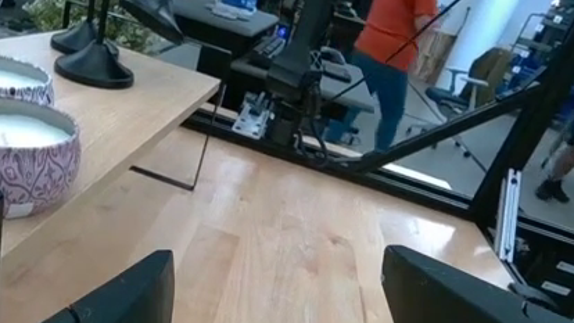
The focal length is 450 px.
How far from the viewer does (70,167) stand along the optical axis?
18.4cm

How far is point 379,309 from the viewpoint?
468 mm

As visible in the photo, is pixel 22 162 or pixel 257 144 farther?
pixel 257 144

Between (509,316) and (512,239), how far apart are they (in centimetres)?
72.9

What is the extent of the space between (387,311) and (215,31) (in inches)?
30.34

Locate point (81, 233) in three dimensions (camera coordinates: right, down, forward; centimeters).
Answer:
(-19.9, 6.9, 41.0)

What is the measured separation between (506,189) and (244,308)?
0.536m

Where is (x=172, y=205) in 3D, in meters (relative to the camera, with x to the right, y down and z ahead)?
(-0.135, 0.052, 0.514)

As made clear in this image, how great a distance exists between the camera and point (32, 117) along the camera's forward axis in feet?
0.671

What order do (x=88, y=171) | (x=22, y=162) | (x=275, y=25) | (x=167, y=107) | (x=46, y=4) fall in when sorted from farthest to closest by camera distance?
1. (x=275, y=25)
2. (x=46, y=4)
3. (x=167, y=107)
4. (x=88, y=171)
5. (x=22, y=162)

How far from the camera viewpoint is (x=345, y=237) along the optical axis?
59.1cm

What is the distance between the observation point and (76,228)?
1.364 feet

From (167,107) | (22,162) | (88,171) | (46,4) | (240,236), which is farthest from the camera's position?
(46,4)

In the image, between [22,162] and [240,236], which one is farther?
[240,236]

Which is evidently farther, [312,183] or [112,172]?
[312,183]

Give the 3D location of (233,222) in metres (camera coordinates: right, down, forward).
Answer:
(-0.065, 0.073, 0.528)

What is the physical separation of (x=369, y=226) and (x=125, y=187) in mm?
339

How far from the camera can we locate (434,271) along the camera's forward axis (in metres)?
0.091

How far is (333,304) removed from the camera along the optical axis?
44.9 cm

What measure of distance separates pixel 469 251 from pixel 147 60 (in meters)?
0.522

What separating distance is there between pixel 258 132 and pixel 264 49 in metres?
0.391

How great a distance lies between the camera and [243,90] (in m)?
1.072

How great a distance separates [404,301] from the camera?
9.7 centimetres
